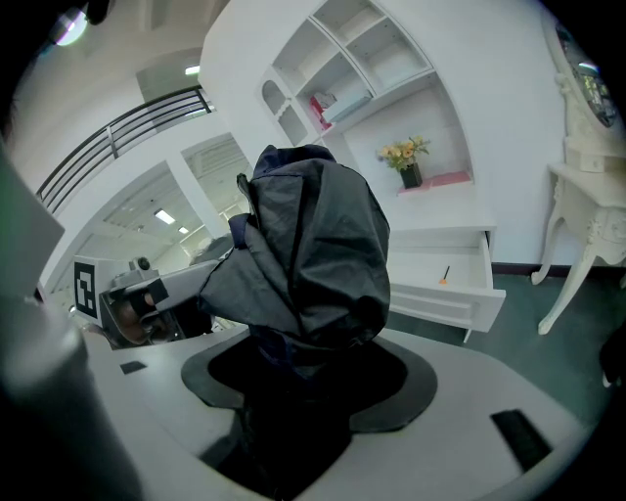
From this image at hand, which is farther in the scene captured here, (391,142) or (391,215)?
(391,142)

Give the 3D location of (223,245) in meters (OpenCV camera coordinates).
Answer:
(-0.693, -0.035, 1.066)

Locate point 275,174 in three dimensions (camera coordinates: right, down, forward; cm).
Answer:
(-2.1, -4.3, 7.9)

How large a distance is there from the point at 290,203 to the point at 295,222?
1.1 centimetres

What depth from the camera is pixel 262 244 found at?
0.07 metres

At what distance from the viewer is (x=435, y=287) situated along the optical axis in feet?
0.91

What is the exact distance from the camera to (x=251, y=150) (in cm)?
164.2

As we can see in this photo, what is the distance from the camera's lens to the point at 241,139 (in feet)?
5.32

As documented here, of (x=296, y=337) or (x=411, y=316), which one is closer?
(x=296, y=337)

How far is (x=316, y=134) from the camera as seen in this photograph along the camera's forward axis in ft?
2.55

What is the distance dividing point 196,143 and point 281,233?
241.4 centimetres

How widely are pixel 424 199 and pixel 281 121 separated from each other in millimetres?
1044

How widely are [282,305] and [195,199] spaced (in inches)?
82.11

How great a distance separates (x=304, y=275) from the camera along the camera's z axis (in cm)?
6.6

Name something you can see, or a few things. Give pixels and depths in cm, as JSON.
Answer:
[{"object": "umbrella", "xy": [313, 245], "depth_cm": 6.7}]

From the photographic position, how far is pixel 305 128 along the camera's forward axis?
31.26 inches

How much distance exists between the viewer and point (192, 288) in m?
0.11

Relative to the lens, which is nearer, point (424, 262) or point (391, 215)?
point (424, 262)
